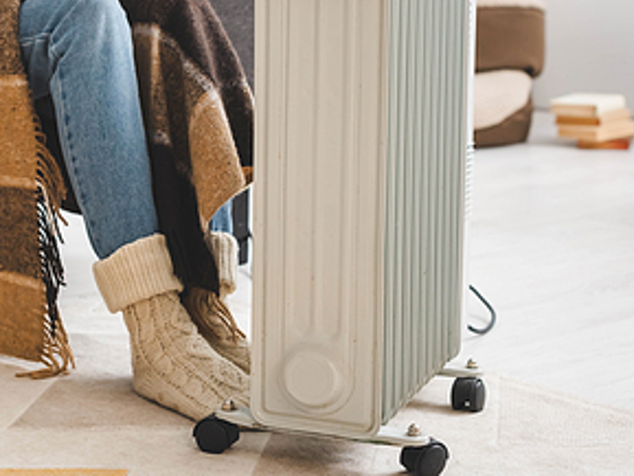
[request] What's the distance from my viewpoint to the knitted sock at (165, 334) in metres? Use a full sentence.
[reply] The depth of the knitted sock at (165, 334) is 2.08 m.
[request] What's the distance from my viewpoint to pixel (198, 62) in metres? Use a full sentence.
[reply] The depth of pixel (198, 62) is 2.11 m.
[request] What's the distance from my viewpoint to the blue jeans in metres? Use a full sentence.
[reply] The depth of the blue jeans is 2.09 m.
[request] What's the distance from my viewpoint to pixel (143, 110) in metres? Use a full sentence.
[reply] The depth of pixel (143, 110) is 2.16 m.
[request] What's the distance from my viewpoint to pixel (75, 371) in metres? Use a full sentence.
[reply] The depth of pixel (75, 371) is 2.22 m.
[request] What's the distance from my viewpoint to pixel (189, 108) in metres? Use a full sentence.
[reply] The depth of pixel (189, 108) is 2.11 m.
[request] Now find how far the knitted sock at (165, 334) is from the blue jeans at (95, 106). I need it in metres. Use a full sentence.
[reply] The distance from the blue jeans at (95, 106) to the knitted sock at (165, 334) is 0.27 m.
